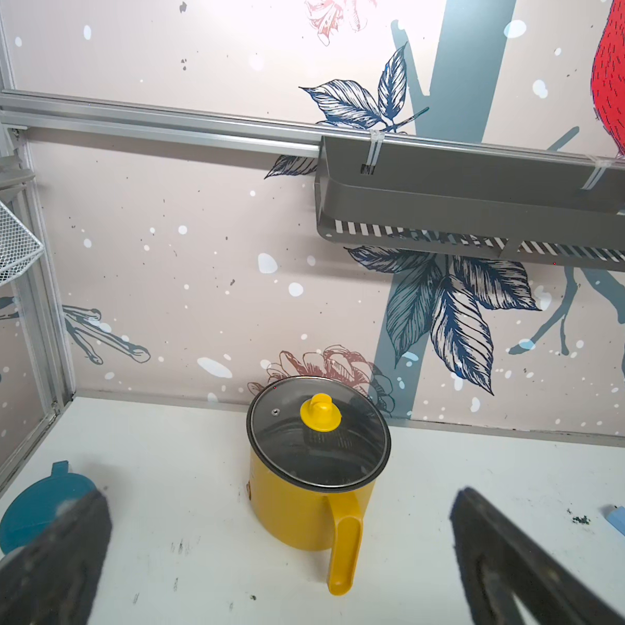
The yellow pot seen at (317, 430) is located thirty-two centimetres from the end effector's fingertips.
